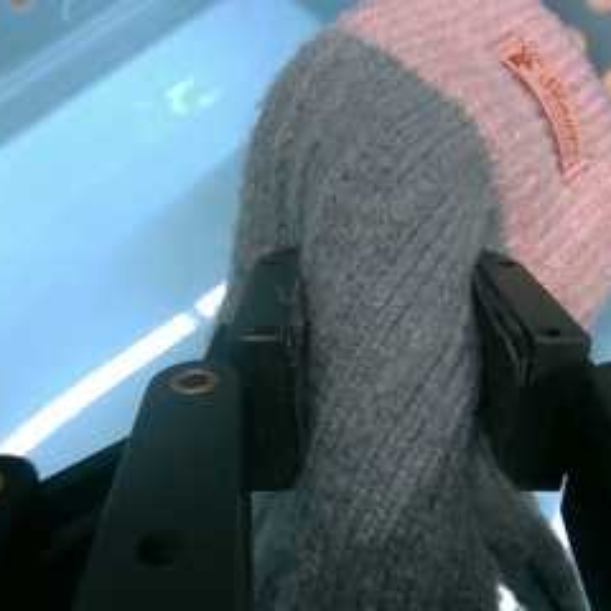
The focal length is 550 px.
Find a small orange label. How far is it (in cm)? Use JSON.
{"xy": [520, 57], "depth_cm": 11.6}
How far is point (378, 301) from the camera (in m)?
0.092
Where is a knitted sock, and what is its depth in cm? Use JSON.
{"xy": [403, 176], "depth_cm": 9.9}
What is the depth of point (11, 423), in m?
0.149
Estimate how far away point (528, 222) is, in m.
0.111
